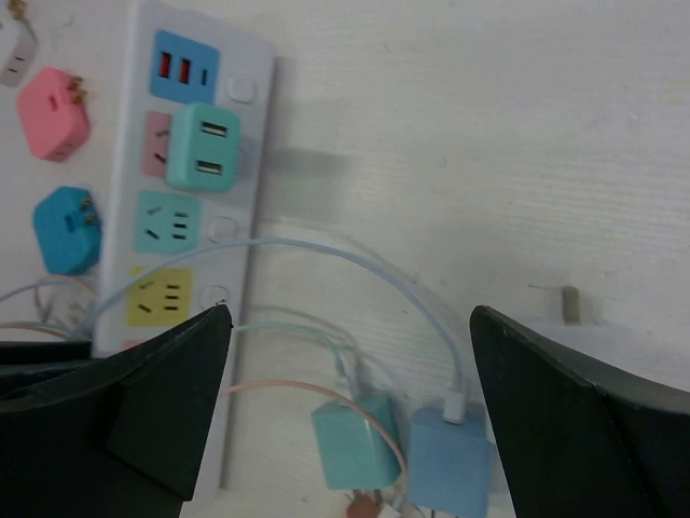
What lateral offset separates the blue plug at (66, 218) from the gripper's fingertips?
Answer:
22 cm to the left
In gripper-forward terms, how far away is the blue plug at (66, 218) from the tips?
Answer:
16 cm
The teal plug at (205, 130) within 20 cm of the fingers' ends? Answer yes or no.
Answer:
Yes
